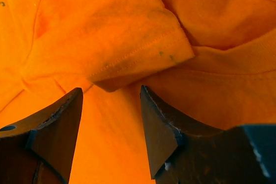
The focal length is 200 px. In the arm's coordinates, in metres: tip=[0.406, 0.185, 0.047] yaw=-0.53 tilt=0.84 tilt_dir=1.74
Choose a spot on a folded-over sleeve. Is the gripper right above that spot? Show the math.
Folded-over sleeve: pixel (122, 40)
Where the gripper would land: (118, 87)
Offset right in the image: about 0.007 m
Offset up in the image: about 0.039 m
Image right, in the arm's axes = (cos(yaw), sin(yaw)) = (cos(-0.53), sin(-0.53)) = (0.863, -0.506)
Image up, in the arm's axes = (-sin(yaw), cos(yaw)) = (0.506, 0.863)
Move = offset right * image right + offset up * image up = 0.007 * (0.863, -0.506) + 0.039 * (0.506, 0.863) = (0.026, 0.030) m
Goal = tip + move = (0.406, 0.185) + (0.026, 0.030) = (0.432, 0.215) m
Length of the move = sqrt(0.026^2 + 0.030^2) = 0.040 m
Lined up (within 0.02 m)? 0.040 >= 0.02, so no
